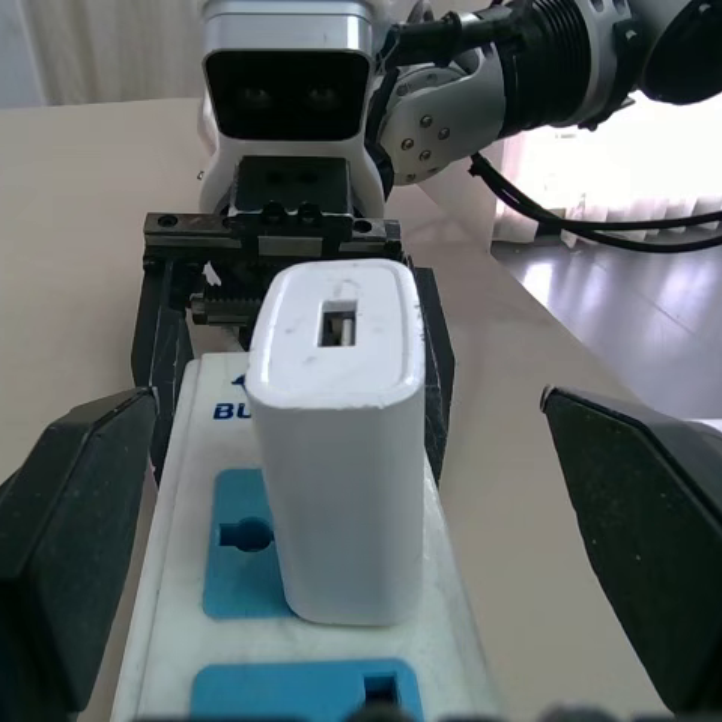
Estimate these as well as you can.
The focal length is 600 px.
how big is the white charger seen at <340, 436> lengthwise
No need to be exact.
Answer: 6 cm
